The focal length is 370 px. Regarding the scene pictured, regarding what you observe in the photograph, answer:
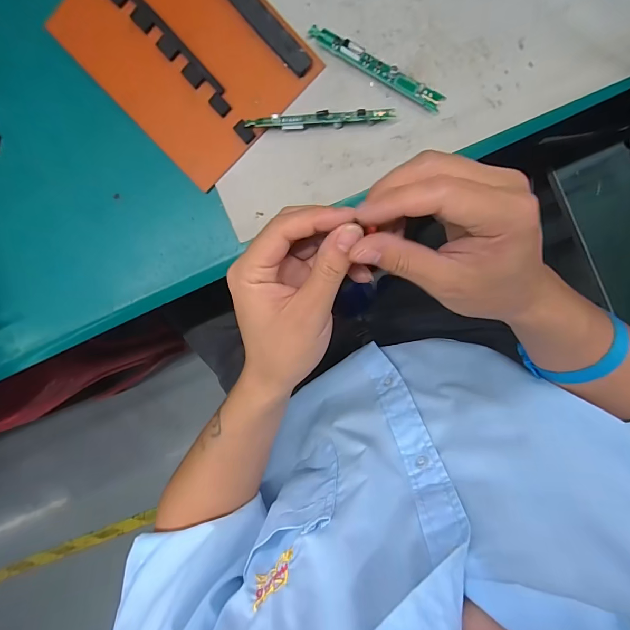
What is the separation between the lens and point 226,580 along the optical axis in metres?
0.275

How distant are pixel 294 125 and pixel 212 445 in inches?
10.09

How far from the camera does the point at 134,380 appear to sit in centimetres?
91.3

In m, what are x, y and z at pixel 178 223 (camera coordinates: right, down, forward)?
(-0.111, -0.074, 0.299)

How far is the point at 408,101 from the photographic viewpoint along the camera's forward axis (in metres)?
0.271

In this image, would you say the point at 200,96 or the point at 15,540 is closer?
the point at 200,96

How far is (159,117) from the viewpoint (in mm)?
285

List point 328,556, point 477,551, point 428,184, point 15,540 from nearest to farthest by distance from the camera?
point 428,184
point 477,551
point 328,556
point 15,540

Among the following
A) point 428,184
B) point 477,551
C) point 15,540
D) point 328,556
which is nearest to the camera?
point 428,184

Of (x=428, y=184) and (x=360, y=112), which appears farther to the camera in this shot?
(x=360, y=112)

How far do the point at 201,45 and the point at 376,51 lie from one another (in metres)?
0.131

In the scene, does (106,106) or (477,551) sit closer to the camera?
(477,551)

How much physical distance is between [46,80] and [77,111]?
0.105ft

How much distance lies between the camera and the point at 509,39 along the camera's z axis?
26.2 centimetres

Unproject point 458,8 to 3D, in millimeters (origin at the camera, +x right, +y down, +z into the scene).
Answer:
(102, -218, 262)

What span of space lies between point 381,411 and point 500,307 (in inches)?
6.71

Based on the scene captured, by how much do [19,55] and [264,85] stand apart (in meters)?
0.194

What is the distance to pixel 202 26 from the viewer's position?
0.273m

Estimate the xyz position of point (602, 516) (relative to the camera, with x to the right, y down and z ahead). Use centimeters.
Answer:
(16.8, 11.8, 21.5)

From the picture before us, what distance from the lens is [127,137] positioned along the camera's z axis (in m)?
0.289

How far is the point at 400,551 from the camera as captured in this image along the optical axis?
232mm

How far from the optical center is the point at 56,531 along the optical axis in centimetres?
132.3

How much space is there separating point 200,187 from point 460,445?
29.7 cm
